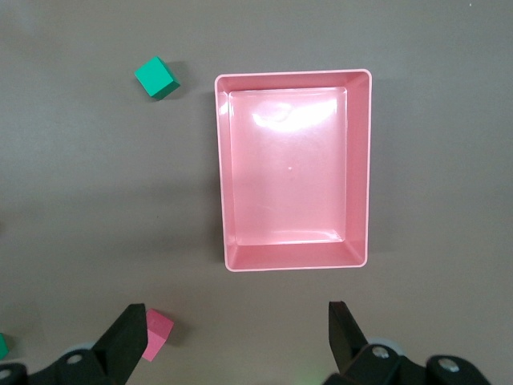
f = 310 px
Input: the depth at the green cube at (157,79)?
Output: Roughly 0.522 m.
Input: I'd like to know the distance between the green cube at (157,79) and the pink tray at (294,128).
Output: Roughly 0.256 m.
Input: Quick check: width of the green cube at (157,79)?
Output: Roughly 0.053 m.
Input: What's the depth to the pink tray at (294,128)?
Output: Roughly 0.584 m.
